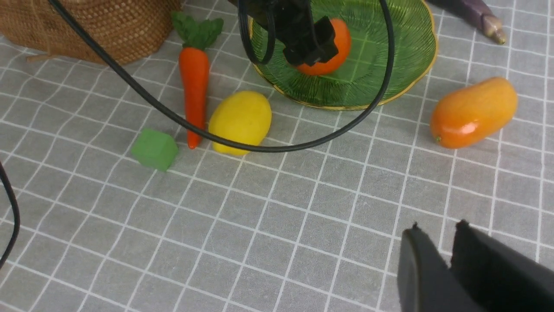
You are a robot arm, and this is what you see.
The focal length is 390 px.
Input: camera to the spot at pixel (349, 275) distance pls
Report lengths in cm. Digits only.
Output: 41.3
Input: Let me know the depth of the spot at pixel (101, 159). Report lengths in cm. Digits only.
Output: 49.9
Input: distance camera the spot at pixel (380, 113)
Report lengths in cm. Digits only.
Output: 50.9
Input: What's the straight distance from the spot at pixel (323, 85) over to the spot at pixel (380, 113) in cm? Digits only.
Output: 8.5
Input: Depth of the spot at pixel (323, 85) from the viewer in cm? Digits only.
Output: 53.3
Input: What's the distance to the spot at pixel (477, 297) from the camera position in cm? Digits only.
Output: 9.4
